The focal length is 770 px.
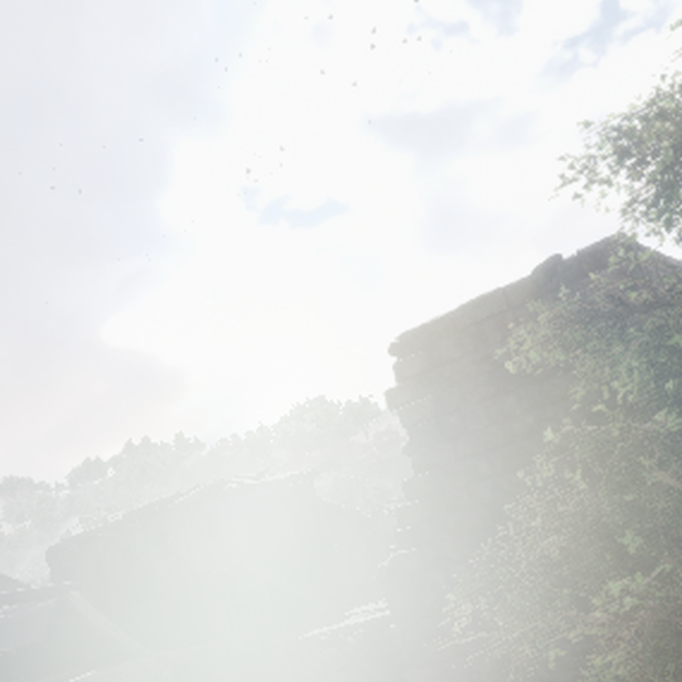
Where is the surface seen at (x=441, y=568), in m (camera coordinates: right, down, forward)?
(1.75, 4.15, 13.41)

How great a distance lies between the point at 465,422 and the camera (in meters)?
13.2

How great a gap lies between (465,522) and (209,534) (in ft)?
47.3

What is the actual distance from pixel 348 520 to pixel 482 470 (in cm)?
2242

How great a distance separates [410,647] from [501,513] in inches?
126

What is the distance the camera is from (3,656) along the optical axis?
82.1 ft

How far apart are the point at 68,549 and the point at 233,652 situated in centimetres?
922

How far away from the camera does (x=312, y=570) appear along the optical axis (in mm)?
31408

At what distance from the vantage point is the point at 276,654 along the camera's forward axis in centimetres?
2524

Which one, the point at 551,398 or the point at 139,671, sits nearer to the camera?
the point at 551,398

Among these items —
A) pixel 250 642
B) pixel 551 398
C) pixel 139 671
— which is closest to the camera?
pixel 551 398

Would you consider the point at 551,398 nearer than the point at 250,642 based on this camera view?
Yes

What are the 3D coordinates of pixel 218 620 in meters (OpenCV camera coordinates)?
(-4.08, 9.41, 24.08)

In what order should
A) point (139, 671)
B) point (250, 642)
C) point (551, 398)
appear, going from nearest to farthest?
point (551, 398) < point (139, 671) < point (250, 642)

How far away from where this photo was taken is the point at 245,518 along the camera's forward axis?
29552 mm

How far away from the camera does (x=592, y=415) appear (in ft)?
40.0

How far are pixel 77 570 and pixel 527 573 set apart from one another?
86.1 feet

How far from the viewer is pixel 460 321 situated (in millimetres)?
13341

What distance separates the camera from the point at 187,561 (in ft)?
81.2

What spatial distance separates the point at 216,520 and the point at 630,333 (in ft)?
71.5

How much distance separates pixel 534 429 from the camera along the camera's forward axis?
1263 cm

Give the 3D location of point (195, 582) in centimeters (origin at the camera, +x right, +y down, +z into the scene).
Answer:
(-487, 814, 2415)
